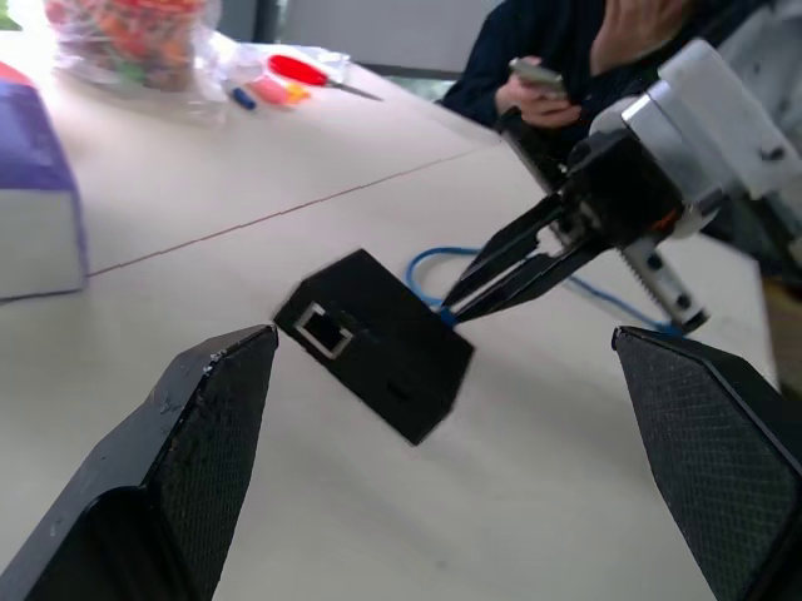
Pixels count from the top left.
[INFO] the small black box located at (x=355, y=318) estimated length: 6.4 centimeters.
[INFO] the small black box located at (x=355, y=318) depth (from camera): 16.1 centimeters.
